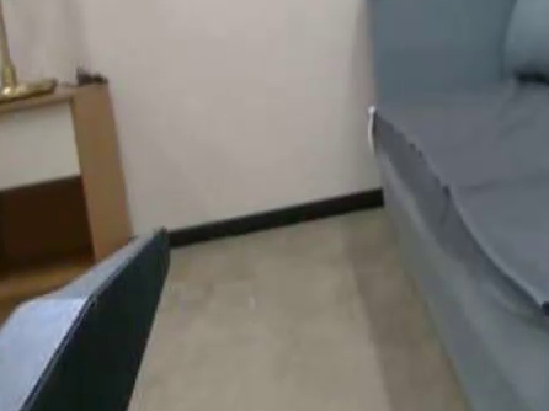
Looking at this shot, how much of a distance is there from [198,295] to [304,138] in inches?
21.91

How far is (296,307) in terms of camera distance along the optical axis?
1.467m

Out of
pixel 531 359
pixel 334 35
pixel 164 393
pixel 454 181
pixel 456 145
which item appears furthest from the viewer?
pixel 334 35

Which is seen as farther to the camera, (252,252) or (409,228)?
(252,252)

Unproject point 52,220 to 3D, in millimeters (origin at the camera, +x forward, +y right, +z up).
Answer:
(1976, -668, -32)

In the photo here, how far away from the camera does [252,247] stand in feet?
6.270

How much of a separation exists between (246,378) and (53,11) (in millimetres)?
1169

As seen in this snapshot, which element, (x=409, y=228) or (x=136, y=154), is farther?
(x=136, y=154)

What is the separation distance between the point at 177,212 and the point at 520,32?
3.733ft

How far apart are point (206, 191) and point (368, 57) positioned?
618 mm

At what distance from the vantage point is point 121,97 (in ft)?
6.476

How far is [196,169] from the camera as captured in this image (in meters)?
2.006

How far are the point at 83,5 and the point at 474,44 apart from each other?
119.2cm

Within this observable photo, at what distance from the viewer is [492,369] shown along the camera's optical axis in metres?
0.678

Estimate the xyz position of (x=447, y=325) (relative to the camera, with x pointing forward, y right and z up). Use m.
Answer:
(0.915, 0.267, -0.139)

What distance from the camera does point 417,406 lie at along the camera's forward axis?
1.008 m

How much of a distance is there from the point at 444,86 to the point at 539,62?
37.0 centimetres

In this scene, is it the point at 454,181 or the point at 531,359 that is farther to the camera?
the point at 454,181

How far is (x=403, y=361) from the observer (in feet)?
3.775

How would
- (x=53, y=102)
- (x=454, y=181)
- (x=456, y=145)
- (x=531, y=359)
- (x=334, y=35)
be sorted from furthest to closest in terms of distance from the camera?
1. (x=334, y=35)
2. (x=53, y=102)
3. (x=456, y=145)
4. (x=454, y=181)
5. (x=531, y=359)

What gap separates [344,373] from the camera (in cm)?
115.5

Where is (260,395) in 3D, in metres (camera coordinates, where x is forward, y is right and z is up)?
(1.153, -0.021, -0.263)

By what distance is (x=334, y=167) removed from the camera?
6.551 feet
